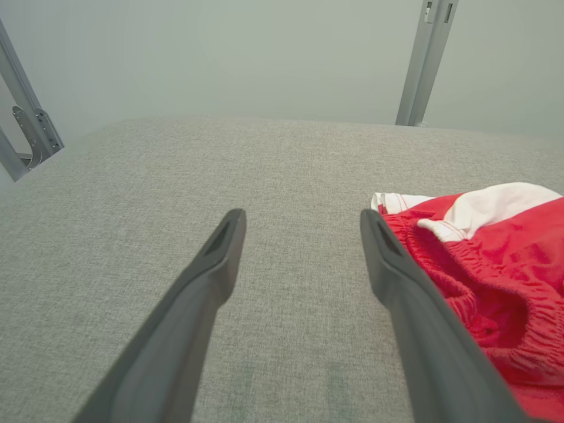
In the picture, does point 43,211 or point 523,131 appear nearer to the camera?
point 43,211

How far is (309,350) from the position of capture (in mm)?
159

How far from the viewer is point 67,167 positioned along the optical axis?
1.000ft

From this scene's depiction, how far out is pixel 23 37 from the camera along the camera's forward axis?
1.974 feet

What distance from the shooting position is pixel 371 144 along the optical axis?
1.075ft

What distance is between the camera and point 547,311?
0.114 m

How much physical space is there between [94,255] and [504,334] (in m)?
0.253

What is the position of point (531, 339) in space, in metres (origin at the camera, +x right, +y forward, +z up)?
(0.103, 0.111, -0.053)

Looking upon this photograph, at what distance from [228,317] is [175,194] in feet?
0.427

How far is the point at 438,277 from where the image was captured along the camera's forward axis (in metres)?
0.156

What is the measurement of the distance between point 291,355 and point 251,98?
62.0 cm

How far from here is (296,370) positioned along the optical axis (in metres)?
0.153

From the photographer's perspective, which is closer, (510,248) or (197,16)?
(510,248)

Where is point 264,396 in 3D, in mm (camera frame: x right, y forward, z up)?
(-8, 145, -92)

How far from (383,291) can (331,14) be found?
2.031 feet

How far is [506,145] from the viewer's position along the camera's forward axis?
32.4 centimetres

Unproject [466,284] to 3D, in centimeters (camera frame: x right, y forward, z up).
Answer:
(10.1, 15.3, -4.0)

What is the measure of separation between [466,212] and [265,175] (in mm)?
169

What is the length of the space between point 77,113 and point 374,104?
28.52 inches

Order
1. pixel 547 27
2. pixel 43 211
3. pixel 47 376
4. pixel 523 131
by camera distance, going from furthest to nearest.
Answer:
pixel 523 131 → pixel 547 27 → pixel 43 211 → pixel 47 376

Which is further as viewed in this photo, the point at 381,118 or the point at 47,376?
the point at 381,118

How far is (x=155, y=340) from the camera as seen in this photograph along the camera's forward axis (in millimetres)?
64

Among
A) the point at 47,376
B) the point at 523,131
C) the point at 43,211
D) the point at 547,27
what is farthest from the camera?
the point at 523,131
